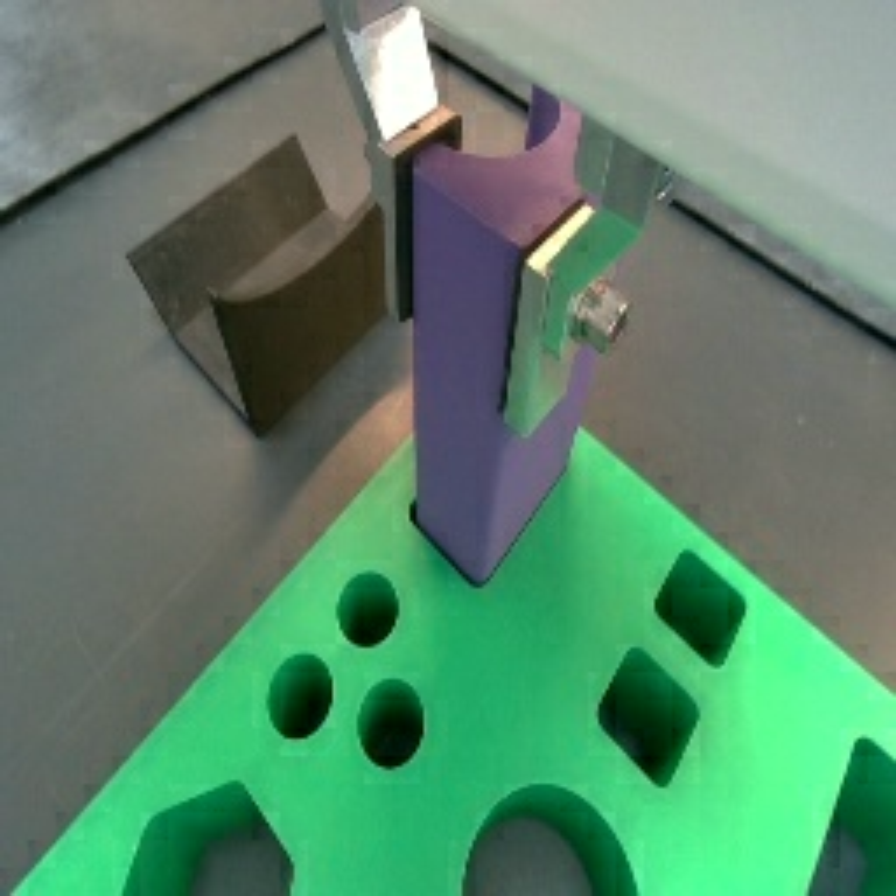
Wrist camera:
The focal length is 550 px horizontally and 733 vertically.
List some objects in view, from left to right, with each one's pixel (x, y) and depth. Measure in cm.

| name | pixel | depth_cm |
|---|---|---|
| dark brown plastic bracket | [264, 285] | 33.0 |
| green board with holes | [621, 684] | 21.1 |

